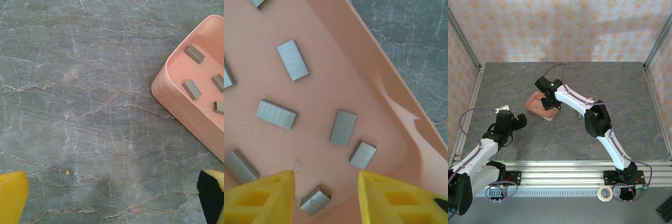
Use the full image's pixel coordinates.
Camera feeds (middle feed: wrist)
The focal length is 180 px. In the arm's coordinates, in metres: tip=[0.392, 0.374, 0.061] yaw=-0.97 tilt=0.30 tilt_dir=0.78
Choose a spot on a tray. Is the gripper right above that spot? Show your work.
Tray: at (408, 140)
Where the gripper would land: (329, 151)
Error right in the picture ≈ 0.054 m
Error up in the picture ≈ 0.010 m
Picture right, in the arm's axes = (cos(yaw), sin(yaw)) = (cos(-0.97), sin(-0.97)) = (0.565, -0.825)
Picture up, in the arm's axes = (-sin(yaw), cos(yaw)) = (0.825, 0.565)
Move = error right × picture right + error up × picture up = 0.054 × (0.565, -0.825) + 0.010 × (0.825, 0.565) = (0.039, -0.039) m
New position = tip + move = (0.392, 0.374) + (0.039, -0.039) = (0.431, 0.335) m
Distance to move = √(0.039² + (-0.039)²) = 0.055 m
Lined up (within 0.02 m)? 0.055 ≥ 0.02, so no
